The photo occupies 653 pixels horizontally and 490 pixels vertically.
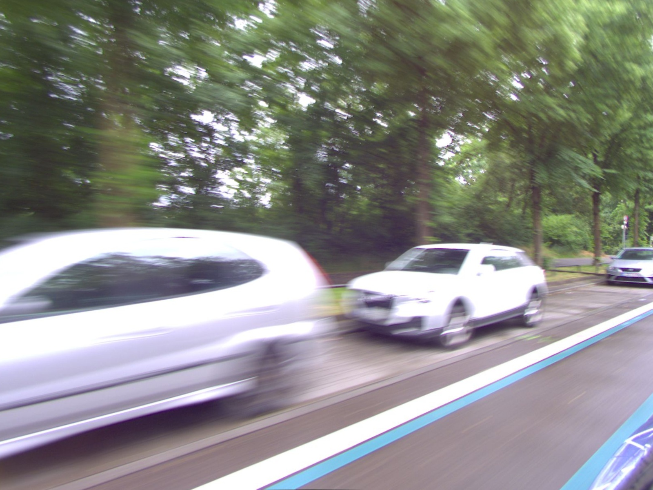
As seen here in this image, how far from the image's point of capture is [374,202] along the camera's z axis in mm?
22025

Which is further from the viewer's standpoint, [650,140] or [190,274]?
[650,140]

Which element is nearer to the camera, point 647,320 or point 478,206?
point 647,320

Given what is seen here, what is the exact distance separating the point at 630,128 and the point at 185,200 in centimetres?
1946

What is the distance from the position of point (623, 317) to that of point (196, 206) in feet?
42.3

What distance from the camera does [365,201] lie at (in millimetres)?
25088

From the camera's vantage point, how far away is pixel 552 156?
51.8 feet

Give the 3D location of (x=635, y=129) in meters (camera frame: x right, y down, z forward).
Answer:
(13.65, -4.91, 18.34)

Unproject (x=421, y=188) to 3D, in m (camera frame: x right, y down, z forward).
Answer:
(2.67, -1.52, 11.47)

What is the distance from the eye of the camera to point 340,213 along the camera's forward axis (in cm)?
2077

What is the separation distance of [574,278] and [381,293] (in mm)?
12578

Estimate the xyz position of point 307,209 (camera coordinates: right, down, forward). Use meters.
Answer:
(-0.91, -1.59, 18.59)

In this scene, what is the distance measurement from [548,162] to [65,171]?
17481 millimetres

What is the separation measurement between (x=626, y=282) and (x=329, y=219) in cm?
1351

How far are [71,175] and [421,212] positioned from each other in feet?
31.1

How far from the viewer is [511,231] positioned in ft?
94.3

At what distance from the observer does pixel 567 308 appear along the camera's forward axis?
9.55 m

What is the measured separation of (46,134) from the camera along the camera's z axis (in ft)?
31.6

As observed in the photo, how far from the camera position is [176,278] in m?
4.55

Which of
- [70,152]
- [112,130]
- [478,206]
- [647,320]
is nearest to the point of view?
[112,130]

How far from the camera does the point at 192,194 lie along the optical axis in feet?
47.6

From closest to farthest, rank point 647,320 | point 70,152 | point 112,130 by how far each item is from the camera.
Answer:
1. point 112,130
2. point 647,320
3. point 70,152

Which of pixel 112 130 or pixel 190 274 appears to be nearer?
pixel 190 274
